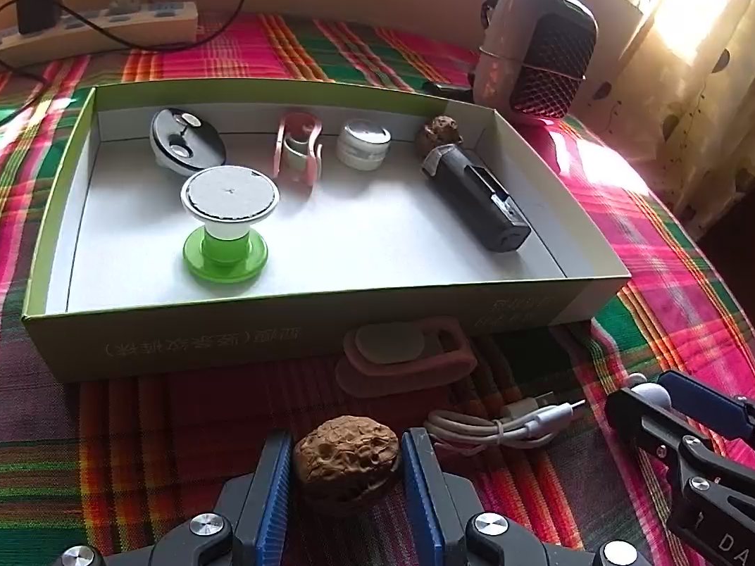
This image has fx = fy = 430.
Pushing the walnut at x=347, y=461 to the power strip at x=160, y=22 moves it, in depth from the camera, farther
For the box at x=367, y=245 to get to the power strip at x=160, y=22, it must be dragged across the image to the left.
Which way the power strip at x=160, y=22 moves to reach the walnut at x=347, y=461, left or right in the image: right.
Distance to the camera of the box at x=367, y=245, compared with the walnut at x=347, y=461: farther.
For the box at x=367, y=245 versus the walnut at x=347, y=461 in the camera frame, the vertical direction is up.
Looking at the image, the power strip at x=160, y=22 is positioned relative to the box at x=367, y=245 in this vertical direction: up.
